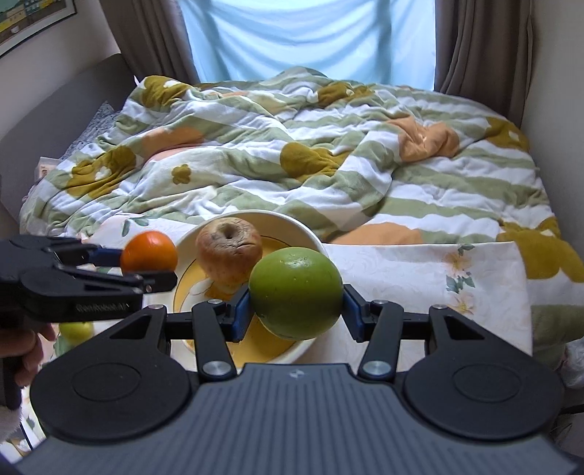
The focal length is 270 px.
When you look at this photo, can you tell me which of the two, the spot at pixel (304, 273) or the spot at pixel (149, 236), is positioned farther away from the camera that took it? The spot at pixel (149, 236) is further away.
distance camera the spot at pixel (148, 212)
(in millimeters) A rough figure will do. Its depth is about 695 mm.
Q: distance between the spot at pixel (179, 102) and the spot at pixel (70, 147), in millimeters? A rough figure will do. Roughly 662 mm.
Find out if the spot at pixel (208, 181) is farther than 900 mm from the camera Nope.
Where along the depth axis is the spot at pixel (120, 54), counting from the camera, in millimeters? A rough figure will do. Looks like 1133 mm.
